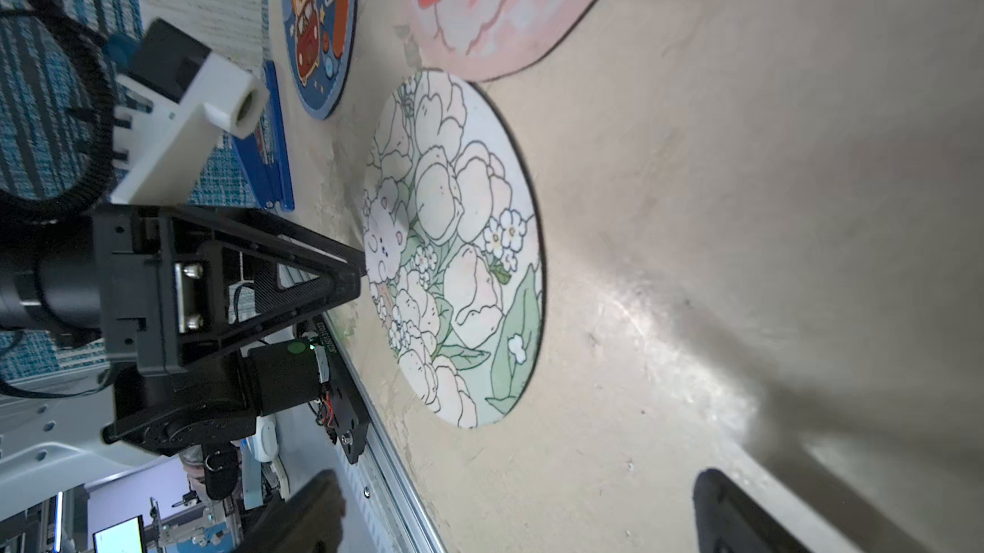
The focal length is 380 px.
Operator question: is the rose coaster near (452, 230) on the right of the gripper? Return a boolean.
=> False
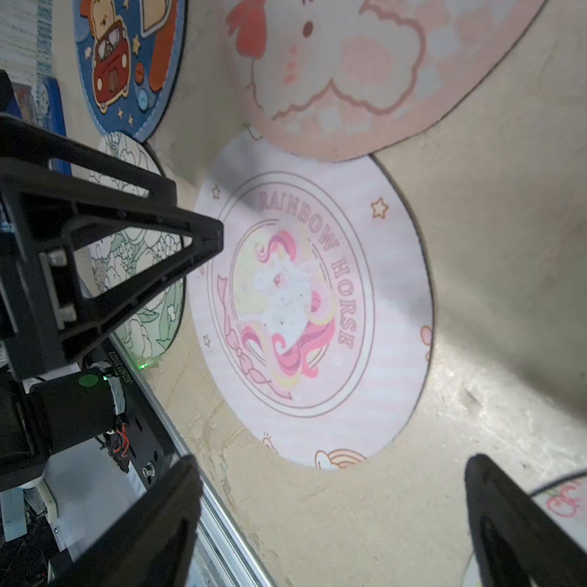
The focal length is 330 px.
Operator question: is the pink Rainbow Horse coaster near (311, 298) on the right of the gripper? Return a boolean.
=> False
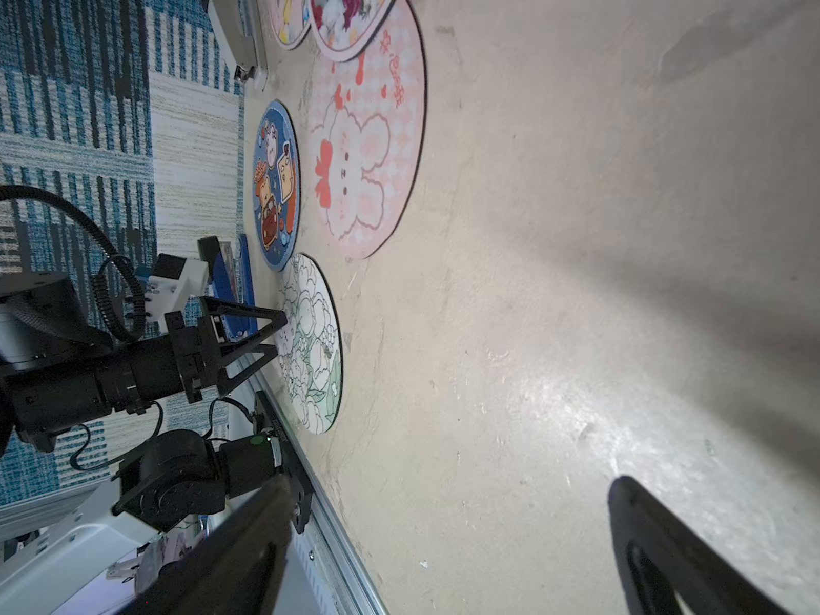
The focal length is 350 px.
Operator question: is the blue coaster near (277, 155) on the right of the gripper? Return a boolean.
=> False
